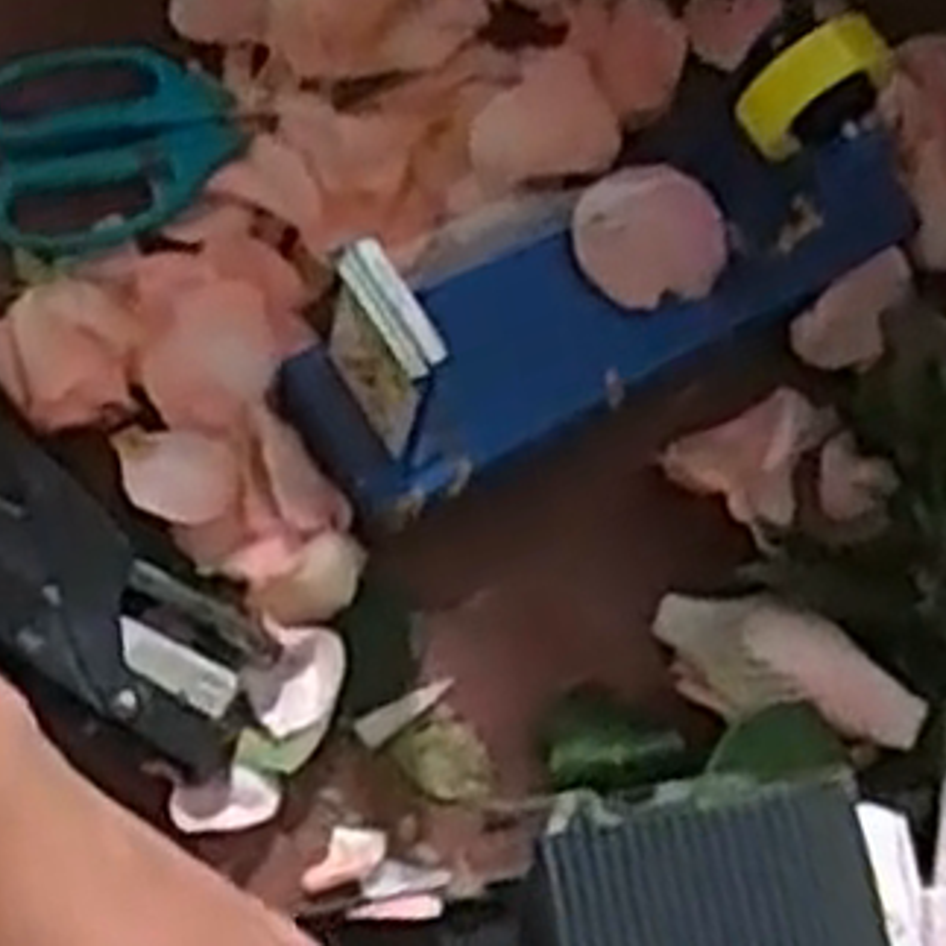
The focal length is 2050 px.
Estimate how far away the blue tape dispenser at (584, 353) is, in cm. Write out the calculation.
Edges: (295, 424), (885, 127)
Actual size ≈ 19.6 cm
Size in the image = √((885 − 295)² + (424 − 127)²) = 661 px
Distance from the camera = focal length × actual size / size in the image = 2050 × 19.6 / 661 = 60.8 cm
